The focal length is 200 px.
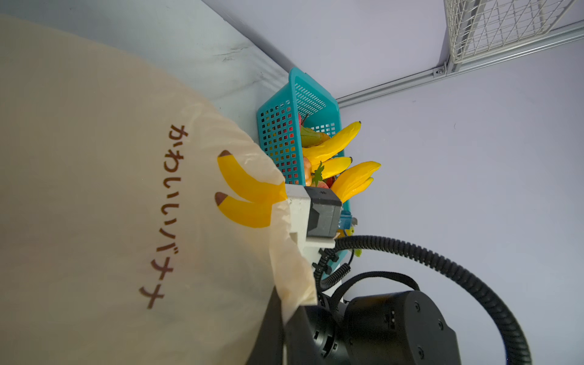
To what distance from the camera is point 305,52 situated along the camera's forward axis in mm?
504

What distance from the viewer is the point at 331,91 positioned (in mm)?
730

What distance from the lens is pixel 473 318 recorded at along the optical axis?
0.611 metres

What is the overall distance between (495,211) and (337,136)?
546mm

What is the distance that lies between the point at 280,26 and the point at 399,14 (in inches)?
9.63

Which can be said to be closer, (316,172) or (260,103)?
(316,172)

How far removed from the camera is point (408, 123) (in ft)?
2.276

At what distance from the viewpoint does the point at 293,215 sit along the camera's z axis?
0.484 ft

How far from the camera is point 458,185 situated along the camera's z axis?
2.053ft

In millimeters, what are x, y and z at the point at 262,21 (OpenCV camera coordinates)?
(-48, -288, 400)

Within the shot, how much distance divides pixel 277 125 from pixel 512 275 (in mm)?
751

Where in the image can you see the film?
(94, 189)

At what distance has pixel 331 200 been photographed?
0.493 ft

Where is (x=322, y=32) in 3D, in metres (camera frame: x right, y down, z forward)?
(0.077, -0.300, 0.447)

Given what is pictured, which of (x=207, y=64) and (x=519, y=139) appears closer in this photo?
(x=207, y=64)

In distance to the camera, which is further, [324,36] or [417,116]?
[417,116]

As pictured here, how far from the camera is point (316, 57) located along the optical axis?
0.531 meters

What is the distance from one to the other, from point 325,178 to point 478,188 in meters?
0.515
